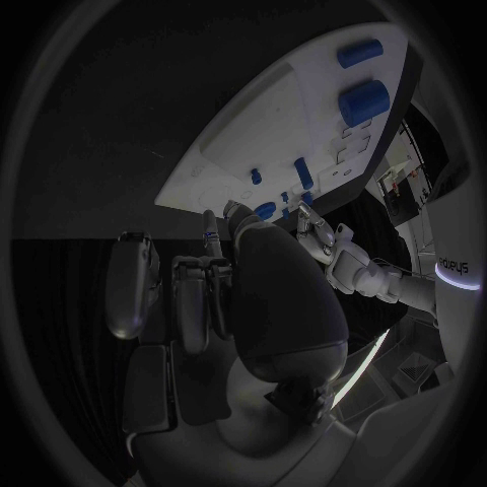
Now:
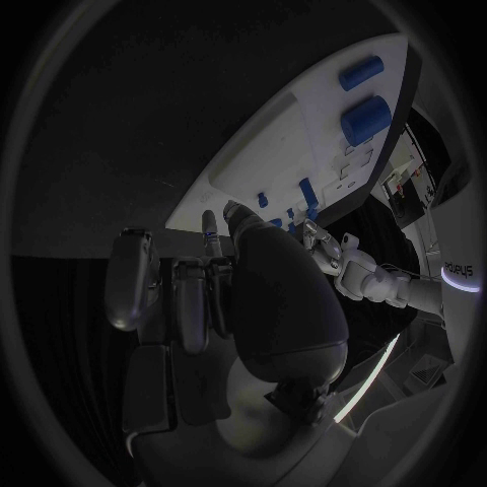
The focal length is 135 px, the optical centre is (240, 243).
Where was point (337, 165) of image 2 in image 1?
[333, 149]
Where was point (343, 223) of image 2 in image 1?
[337, 214]
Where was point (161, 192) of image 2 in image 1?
[151, 164]
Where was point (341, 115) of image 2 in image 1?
[339, 94]
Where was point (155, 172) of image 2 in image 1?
[145, 142]
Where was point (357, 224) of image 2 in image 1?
[351, 218]
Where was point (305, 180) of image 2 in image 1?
[301, 160]
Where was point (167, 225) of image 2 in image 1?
[157, 202]
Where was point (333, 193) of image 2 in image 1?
[329, 179]
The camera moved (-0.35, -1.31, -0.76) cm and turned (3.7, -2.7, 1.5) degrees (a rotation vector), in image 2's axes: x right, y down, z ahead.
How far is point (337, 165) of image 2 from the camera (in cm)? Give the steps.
Same point in image 1: (333, 149)
Lens distortion: too large to triangulate
Depth ~ 17.6 cm
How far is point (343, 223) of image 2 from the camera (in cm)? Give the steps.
Same point in image 1: (337, 214)
Lens distortion: too large to triangulate
Depth ~ 103.5 cm
